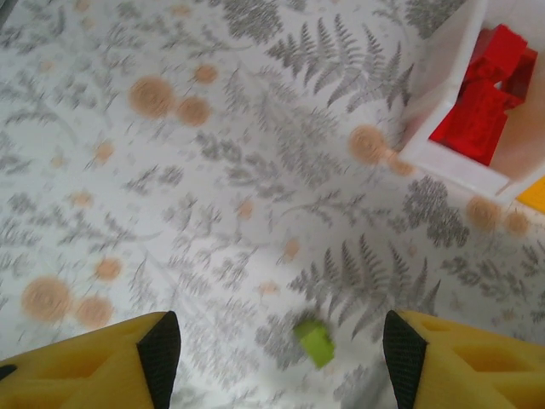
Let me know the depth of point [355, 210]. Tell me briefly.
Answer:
The z-distance from the camera to point [355, 210] is 13.1 inches.
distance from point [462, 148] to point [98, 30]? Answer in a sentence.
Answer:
In the real scene, point [462, 148] and point [98, 30] are separated by 14.2 inches, point to point.
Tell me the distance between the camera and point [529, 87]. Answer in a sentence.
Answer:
In this image, the depth of point [529, 87] is roughly 13.1 inches.
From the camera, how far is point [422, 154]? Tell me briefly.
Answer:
Judging by eye, point [422, 154] is 12.0 inches from the camera.
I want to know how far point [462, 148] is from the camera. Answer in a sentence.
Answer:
From where the picture was taken, point [462, 148] is about 12.3 inches away.
